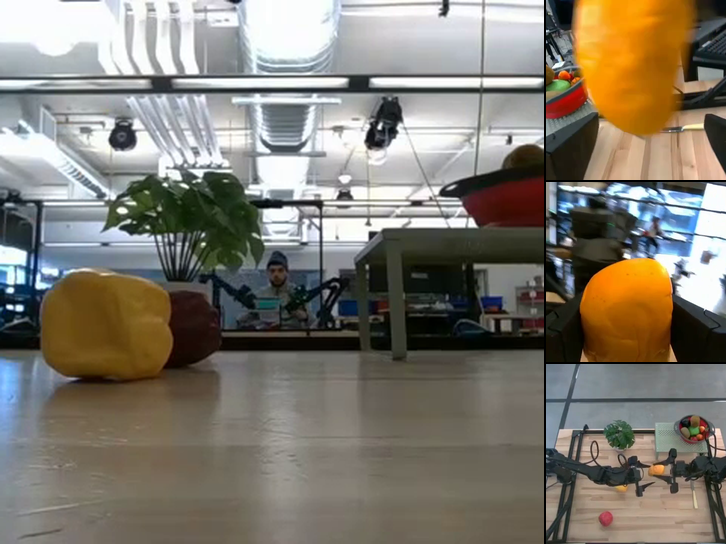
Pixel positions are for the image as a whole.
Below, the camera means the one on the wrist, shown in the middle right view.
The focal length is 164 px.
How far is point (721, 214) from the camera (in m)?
3.803
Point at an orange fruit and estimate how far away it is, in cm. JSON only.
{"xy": [627, 309], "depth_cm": 7.4}
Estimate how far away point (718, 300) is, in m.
2.898
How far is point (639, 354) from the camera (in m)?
0.077
